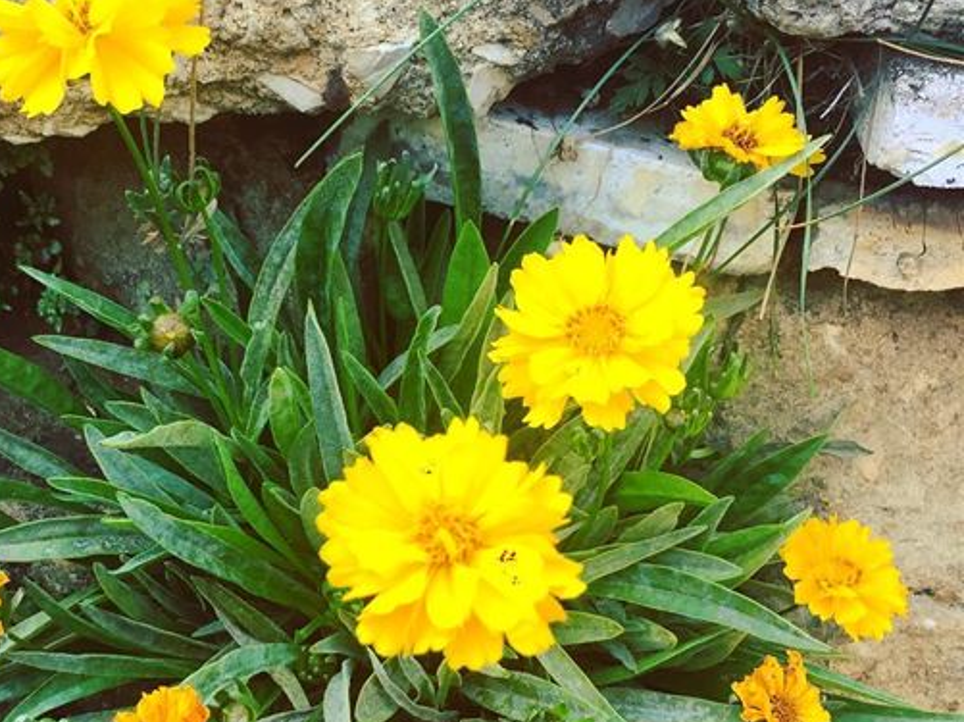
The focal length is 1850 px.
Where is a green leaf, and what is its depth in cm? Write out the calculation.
Pixel: (705, 605)
Opposite edges: (599, 580), (830, 649)
Size in the image = sqrt((830 - 599)^2 + (649 - 580)^2) = 241 px
True size ≈ 6.2 cm
Depth = focal length * true size / size in the image = 1850 * 6.2 / 241 = 47.6 cm
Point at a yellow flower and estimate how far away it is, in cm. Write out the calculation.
Pixel: (449, 545)
Opposite edges: (341, 478), (562, 618)
Size in the image = sqrt((562 - 341)^2 + (618 - 478)^2) = 262 px
True size ≈ 5.5 cm
Depth = focal length * true size / size in the image = 1850 * 5.5 / 262 = 38.8 cm
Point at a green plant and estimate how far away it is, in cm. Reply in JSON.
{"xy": [287, 645], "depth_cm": 49.1}
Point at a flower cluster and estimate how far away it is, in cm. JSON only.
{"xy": [91, 27], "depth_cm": 41.5}
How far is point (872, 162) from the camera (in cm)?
50.5
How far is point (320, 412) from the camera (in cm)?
48.5
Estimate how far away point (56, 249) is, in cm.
55.4
